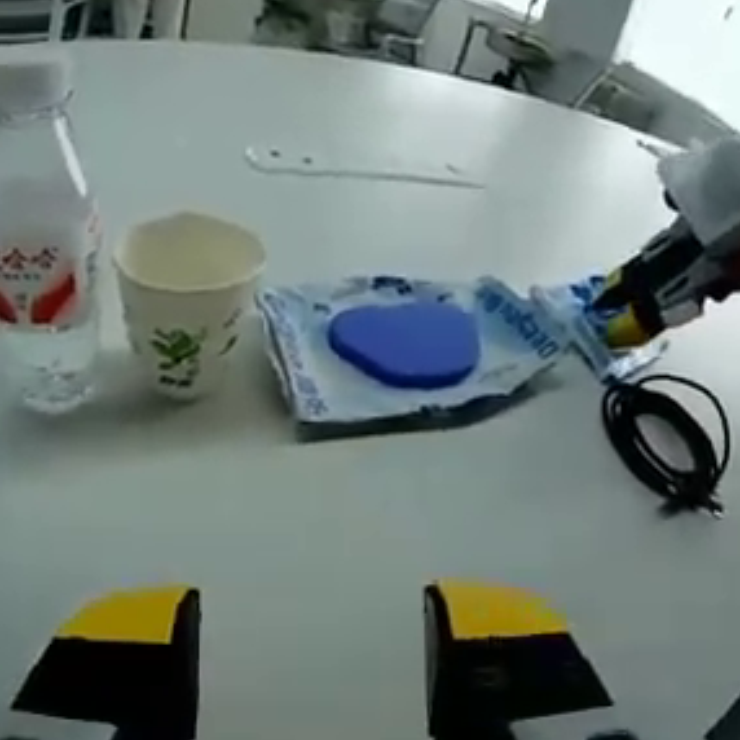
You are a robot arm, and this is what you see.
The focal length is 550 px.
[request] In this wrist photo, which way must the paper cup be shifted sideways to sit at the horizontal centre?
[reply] right
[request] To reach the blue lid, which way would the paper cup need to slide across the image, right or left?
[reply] right
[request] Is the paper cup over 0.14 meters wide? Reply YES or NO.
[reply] NO
